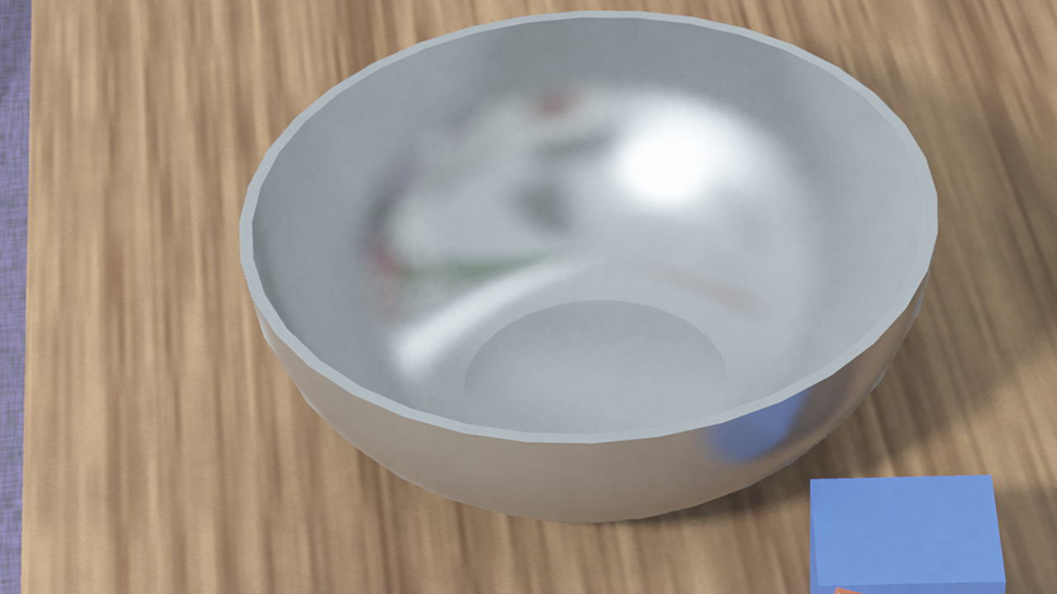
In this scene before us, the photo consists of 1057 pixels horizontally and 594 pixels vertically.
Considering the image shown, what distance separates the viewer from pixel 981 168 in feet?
2.779

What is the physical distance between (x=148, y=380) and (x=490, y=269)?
9.1cm

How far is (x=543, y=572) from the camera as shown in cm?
73.8

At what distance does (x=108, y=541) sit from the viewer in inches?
29.68

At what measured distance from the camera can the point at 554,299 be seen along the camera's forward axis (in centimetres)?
80.7

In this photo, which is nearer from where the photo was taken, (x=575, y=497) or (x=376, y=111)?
(x=575, y=497)

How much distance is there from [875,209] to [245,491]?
16.7cm

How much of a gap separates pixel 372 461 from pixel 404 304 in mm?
47

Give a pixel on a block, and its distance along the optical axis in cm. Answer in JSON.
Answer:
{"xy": [905, 535], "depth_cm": 69.4}

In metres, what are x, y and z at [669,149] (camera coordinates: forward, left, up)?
(0.816, -0.036, 0.038)

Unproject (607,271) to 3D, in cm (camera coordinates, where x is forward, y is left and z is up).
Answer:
(81.3, -2.0, 0.6)

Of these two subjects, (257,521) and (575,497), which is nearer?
(575,497)

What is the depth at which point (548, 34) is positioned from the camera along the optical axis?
81.0 cm

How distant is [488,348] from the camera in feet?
2.607

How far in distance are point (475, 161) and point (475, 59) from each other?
0.086 ft

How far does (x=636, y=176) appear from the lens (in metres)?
0.818

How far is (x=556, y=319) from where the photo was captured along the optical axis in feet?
2.631

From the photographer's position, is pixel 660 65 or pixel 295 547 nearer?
pixel 295 547
